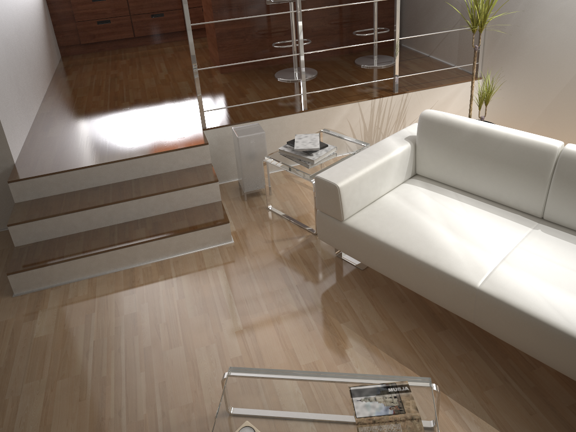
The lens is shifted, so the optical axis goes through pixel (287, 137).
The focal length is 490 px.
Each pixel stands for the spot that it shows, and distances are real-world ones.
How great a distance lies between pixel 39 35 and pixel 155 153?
2489mm

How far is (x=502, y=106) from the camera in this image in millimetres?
3856

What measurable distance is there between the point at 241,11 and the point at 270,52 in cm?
48

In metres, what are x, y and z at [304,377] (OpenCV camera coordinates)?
(0.06, 0.86, 1.77)

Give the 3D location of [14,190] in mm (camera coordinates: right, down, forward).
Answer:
(-1639, 322, 2951)

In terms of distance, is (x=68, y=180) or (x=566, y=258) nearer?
(x=566, y=258)

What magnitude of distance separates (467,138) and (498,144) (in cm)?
16

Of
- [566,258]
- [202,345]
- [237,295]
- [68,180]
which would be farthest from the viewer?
[68,180]

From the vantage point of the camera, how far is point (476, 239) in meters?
2.18

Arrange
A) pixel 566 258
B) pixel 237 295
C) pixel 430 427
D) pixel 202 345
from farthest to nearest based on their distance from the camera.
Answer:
pixel 237 295, pixel 202 345, pixel 566 258, pixel 430 427

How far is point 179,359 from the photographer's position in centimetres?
219

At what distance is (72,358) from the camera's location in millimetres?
2242

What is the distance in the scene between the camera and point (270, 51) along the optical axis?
472 centimetres

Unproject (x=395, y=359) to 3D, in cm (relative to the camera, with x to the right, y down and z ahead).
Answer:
(46, 95, 211)

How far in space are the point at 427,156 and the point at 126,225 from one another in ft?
5.89

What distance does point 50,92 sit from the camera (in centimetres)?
450

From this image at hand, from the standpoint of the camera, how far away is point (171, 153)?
3170 mm

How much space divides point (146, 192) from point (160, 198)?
0.09 metres

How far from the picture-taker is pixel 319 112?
3.68 m

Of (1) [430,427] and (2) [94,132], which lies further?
(2) [94,132]

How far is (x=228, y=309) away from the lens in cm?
246

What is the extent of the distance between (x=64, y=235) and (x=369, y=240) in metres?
1.79
